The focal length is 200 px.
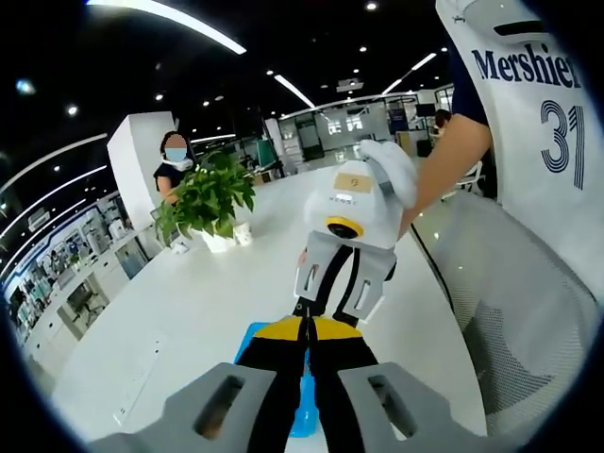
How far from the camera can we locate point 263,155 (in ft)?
5.577

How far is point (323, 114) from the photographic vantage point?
4752 millimetres

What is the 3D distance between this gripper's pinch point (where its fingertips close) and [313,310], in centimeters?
5.4

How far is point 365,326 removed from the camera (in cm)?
28.0

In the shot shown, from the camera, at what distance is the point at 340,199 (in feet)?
0.405

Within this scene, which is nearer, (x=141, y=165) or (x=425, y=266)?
(x=425, y=266)

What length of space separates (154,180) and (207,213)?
2.759m

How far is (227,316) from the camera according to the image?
37.6 centimetres

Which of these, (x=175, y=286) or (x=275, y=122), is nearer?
(x=175, y=286)

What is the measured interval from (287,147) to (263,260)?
5.145 metres

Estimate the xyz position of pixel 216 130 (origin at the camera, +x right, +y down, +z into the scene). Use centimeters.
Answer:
(-227.1, -246.3, 429.0)

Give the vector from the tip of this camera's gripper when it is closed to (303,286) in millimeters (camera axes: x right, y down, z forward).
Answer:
(-5, -4, 61)

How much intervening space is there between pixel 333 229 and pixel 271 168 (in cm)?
178.1

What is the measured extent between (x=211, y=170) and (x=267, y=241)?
12.27 inches

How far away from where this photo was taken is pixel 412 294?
0.302m

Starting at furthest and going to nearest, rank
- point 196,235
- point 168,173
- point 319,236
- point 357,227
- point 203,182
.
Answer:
point 168,173, point 196,235, point 203,182, point 319,236, point 357,227

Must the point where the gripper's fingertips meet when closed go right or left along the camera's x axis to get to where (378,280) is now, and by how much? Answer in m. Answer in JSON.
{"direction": "right", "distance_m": 0.059}

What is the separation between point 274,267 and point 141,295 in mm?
566

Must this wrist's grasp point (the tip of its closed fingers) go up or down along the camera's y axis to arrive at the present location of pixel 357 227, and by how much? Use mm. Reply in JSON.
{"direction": "up", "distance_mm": 58}

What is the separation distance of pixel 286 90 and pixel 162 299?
4.864 m

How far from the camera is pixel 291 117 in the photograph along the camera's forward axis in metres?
4.824

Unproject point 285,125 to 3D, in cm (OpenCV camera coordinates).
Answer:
(-54.7, -277.0, 493.6)

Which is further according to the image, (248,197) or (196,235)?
(196,235)

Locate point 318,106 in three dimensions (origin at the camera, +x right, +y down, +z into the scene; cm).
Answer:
(35.4, -328.5, 468.4)

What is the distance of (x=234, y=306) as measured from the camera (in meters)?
0.404

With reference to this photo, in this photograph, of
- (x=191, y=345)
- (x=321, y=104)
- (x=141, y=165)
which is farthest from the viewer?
(x=321, y=104)

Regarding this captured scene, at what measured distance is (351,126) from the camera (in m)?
4.827
